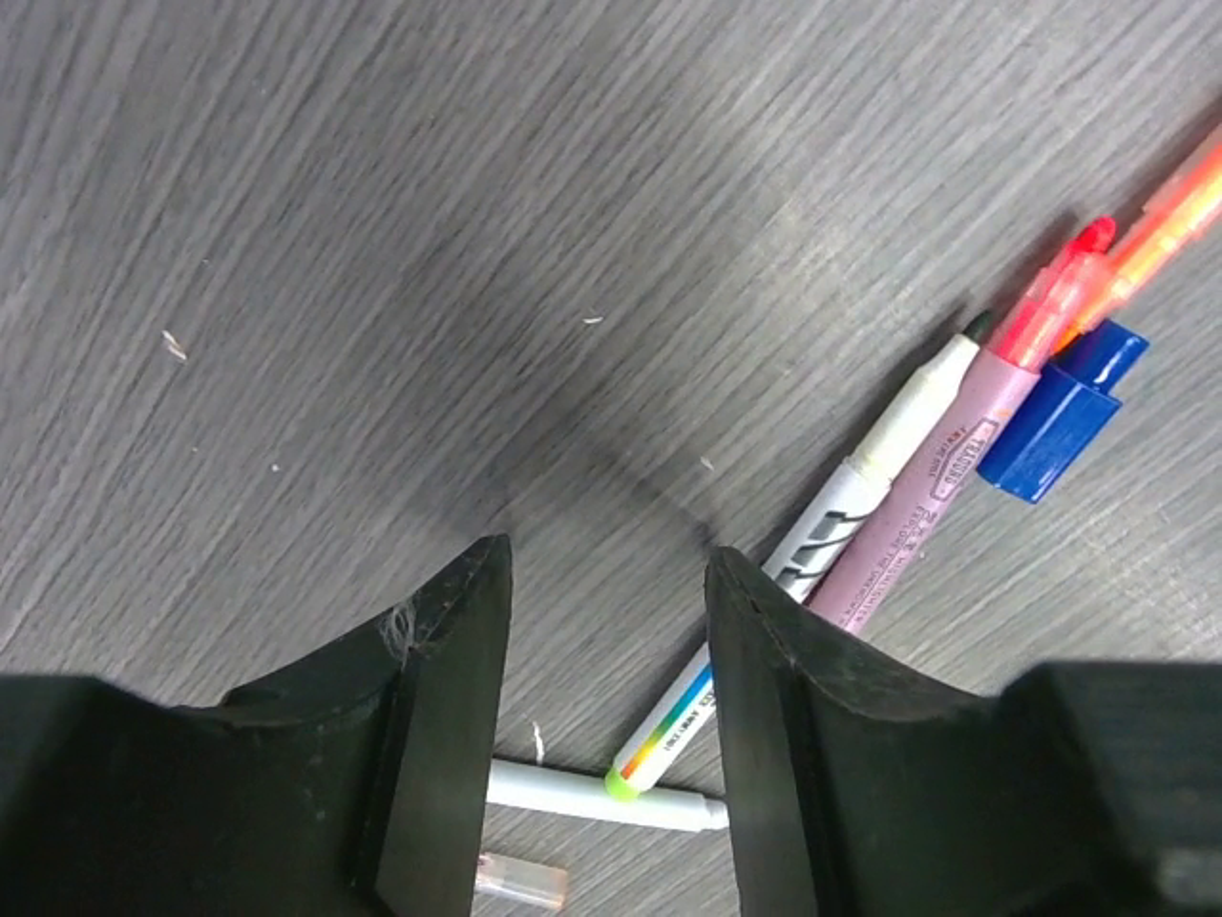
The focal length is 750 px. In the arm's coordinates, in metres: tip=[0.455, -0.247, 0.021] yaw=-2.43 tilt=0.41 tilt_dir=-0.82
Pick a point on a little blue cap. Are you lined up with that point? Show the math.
Little blue cap: pixel (1072, 405)
Where the gripper would land: (601, 536)
Offset right in the picture ≈ 0.081 m
Offset up in the picture ≈ 0.034 m
Picture right, in the arm's axes = (cos(yaw), sin(yaw)) = (cos(-2.43), sin(-2.43)) = (-0.757, -0.653)
Picture up, in the arm's axes = (-sin(yaw), cos(yaw)) = (0.653, -0.757)
Move = offset right · picture right + offset up · picture up = 0.081 · (-0.757, -0.653) + 0.034 · (0.653, -0.757) = (-0.039, -0.079) m
New position = tip + move = (0.455, -0.247) + (-0.039, -0.079) = (0.416, -0.326) m
Distance to move = √((-0.039)² + (-0.079)²) = 0.088 m
Lined up (within 0.02 m)? 0.088 ≥ 0.02, so no
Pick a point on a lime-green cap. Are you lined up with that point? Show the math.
Lime-green cap: pixel (621, 791)
Where the gripper would land: (601, 536)
Offset right in the picture ≈ 0.005 m
Offset up in the picture ≈ -0.072 m
Picture right, in the arm's axes = (cos(yaw), sin(yaw)) = (cos(-2.43), sin(-2.43)) = (-0.757, -0.653)
Picture up, in the arm's axes = (-sin(yaw), cos(yaw)) = (0.653, -0.757)
Move = offset right · picture right + offset up · picture up = 0.005 · (-0.757, -0.653) + (-0.072) · (0.653, -0.757) = (-0.051, 0.051) m
New position = tip + move = (0.455, -0.247) + (-0.051, 0.051) = (0.404, -0.196) m
Distance to move = √((-0.051)² + 0.051²) = 0.072 m
Lined up (within 0.02 m)? 0.072 ≥ 0.02, so no
